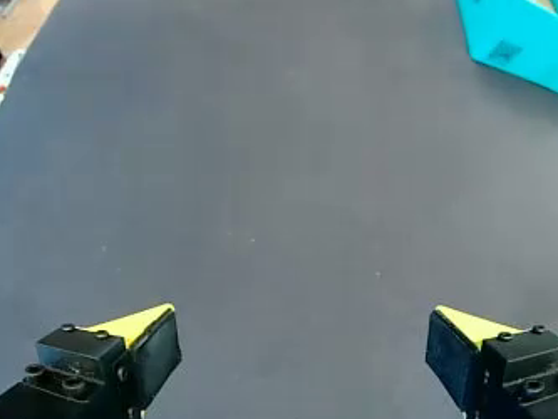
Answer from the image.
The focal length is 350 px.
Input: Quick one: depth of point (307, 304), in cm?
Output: 32.3cm
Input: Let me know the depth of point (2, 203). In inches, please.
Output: 12.5in
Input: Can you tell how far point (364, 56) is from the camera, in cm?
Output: 40.9cm
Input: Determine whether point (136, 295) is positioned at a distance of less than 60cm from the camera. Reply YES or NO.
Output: YES
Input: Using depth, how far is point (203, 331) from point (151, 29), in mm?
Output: 367mm
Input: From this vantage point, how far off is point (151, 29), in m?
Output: 0.395m
